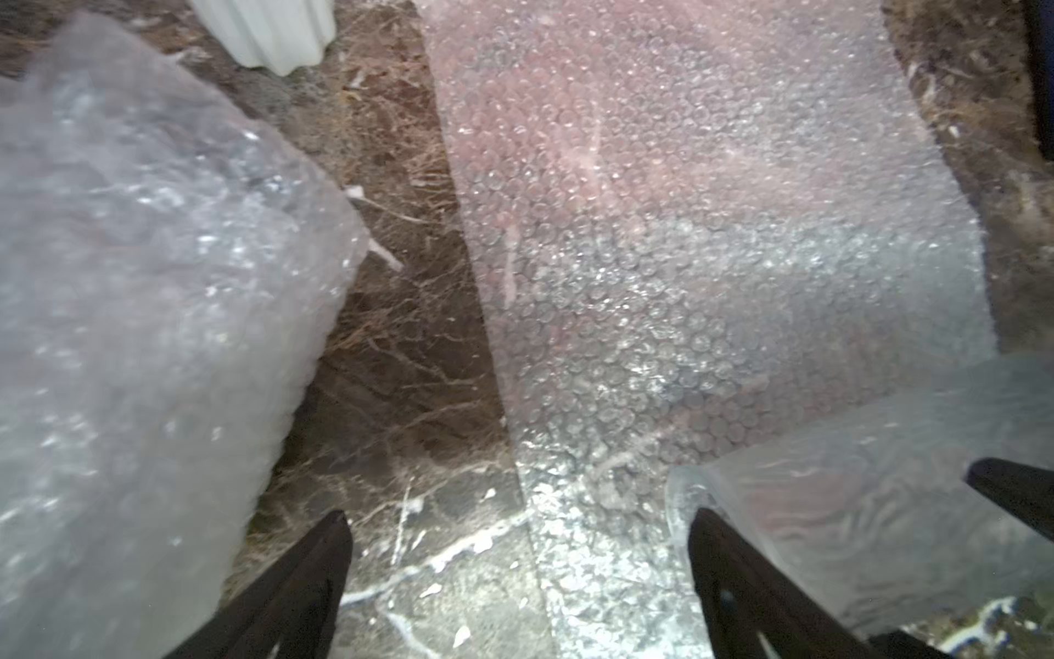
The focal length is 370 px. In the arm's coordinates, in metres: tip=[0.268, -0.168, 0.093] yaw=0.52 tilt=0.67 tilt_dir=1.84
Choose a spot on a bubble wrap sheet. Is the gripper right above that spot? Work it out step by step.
Bubble wrap sheet: at (722, 234)
Going straight down, the gripper lands at: (485, 466)
Gap right in the picture ~ 0.131 m
Gap up in the picture ~ 0.113 m
Picture right, in the arm's axes = (cos(yaw), sin(yaw)) = (cos(0.52), sin(0.52)) = (0.868, 0.497)
Picture up, in the arm's axes = (-sin(yaw), cos(yaw)) = (-0.497, 0.868)
Move = gap right * picture right + gap up * picture up = 0.131 * (0.868, 0.497) + 0.113 * (-0.497, 0.868) = (0.058, 0.163) m
Target = tip + move = (0.268, -0.168) + (0.058, 0.163) = (0.326, -0.005) m
Length of the move = sqrt(0.058**2 + 0.163**2) = 0.173 m
Lined up (within 0.02 m)? 0.173 >= 0.02, so no
